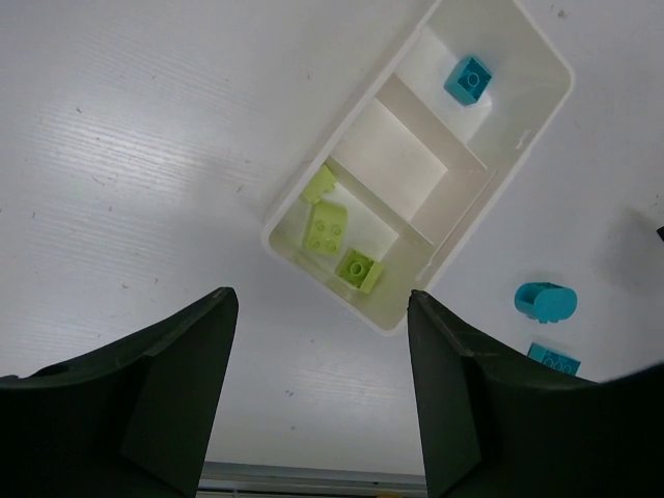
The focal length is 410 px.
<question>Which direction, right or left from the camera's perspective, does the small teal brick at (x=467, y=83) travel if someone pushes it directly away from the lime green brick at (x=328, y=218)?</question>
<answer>right</answer>
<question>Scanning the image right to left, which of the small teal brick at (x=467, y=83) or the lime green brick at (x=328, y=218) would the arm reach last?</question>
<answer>the lime green brick</answer>
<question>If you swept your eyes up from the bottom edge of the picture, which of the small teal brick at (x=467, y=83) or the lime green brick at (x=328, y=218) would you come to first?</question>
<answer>the lime green brick</answer>
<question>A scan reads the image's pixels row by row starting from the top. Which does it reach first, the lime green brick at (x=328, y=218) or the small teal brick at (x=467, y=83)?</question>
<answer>the small teal brick</answer>
